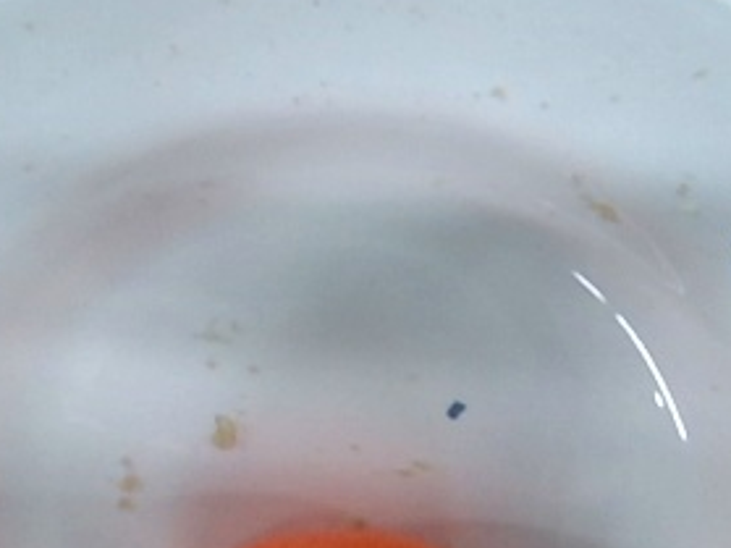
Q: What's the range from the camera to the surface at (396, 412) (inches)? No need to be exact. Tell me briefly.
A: Somewhere near 8 in.
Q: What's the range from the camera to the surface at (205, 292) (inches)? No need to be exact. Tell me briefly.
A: Somewhere near 7 in.
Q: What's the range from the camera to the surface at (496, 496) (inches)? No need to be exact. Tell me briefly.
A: Somewhere near 8 in.
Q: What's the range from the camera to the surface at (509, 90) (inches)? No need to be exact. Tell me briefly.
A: Somewhere near 6 in.
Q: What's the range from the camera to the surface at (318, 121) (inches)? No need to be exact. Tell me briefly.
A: Somewhere near 7 in.
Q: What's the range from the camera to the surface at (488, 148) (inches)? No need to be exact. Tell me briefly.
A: Somewhere near 7 in.
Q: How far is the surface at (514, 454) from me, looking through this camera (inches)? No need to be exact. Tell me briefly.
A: I'd estimate 8 in.
